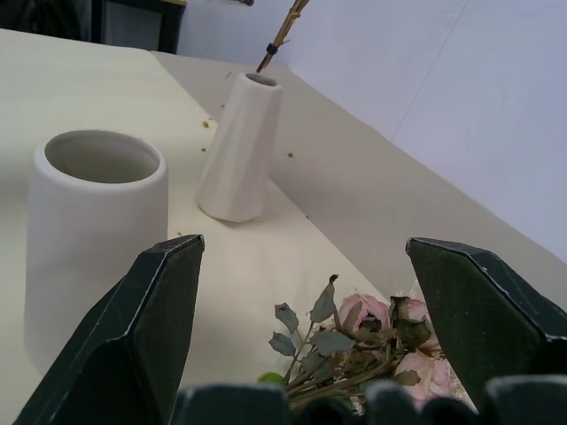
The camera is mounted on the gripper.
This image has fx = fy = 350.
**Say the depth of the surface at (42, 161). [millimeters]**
149 mm

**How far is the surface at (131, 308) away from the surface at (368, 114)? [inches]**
30.8 in

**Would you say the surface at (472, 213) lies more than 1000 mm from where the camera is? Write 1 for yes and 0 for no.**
0

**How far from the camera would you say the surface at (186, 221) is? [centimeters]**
37.2 cm

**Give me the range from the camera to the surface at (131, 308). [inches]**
2.4 in

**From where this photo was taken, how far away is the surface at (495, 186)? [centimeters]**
60.0 cm

